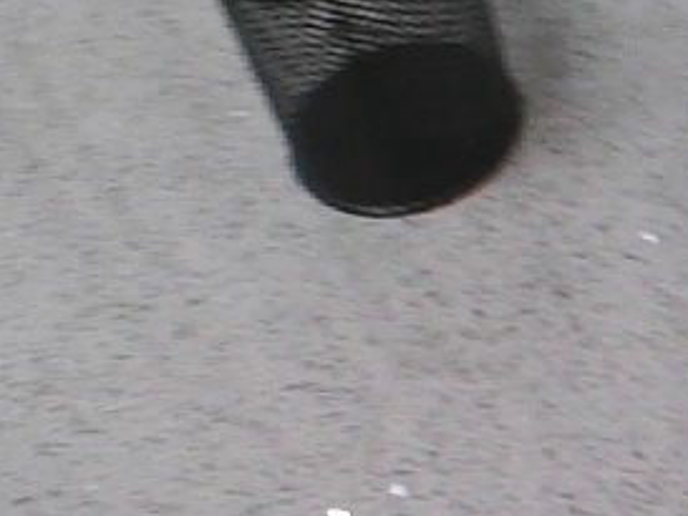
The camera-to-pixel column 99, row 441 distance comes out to 377 mm.
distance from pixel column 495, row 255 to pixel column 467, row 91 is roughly 51 mm
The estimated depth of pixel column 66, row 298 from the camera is 420 mm.
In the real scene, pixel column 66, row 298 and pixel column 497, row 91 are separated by 156 mm, point to point.
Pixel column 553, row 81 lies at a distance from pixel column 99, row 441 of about 191 mm.
